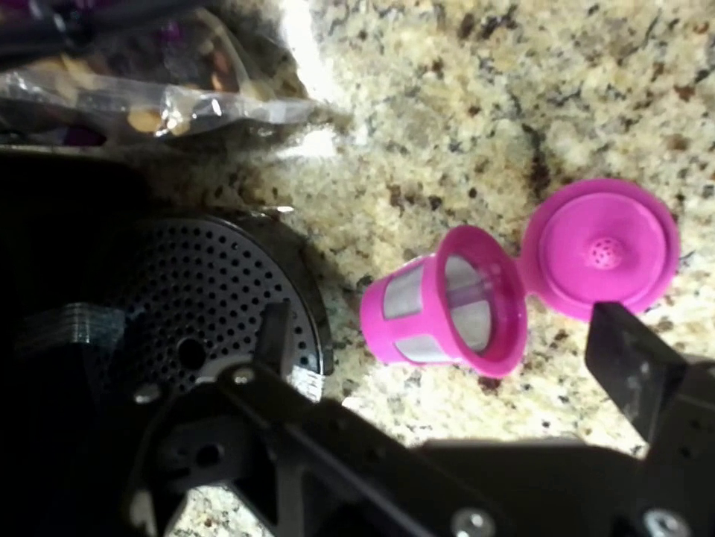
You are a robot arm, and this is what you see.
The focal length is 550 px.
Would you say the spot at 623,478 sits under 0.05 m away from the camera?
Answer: No
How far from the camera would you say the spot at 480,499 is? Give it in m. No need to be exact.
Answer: 0.07 m
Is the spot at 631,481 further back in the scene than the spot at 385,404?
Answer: No
